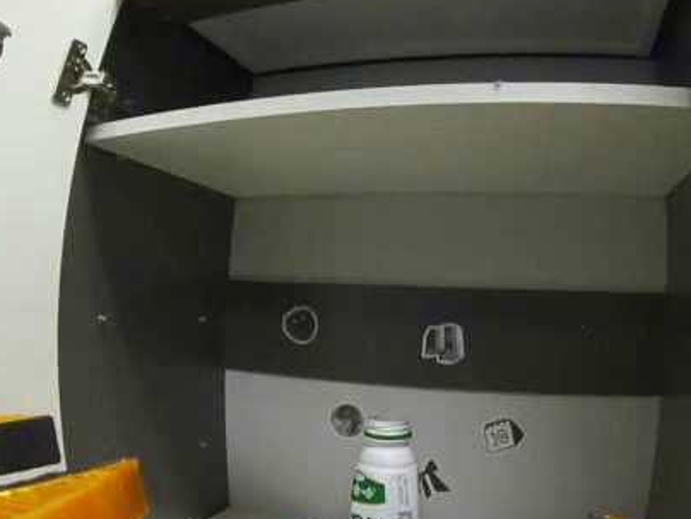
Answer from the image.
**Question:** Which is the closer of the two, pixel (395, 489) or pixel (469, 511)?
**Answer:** Pixel (395, 489)

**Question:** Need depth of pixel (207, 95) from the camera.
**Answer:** 0.569 m

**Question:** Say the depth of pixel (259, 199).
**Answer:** 0.629 m

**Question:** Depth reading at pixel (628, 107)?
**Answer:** 0.281 m

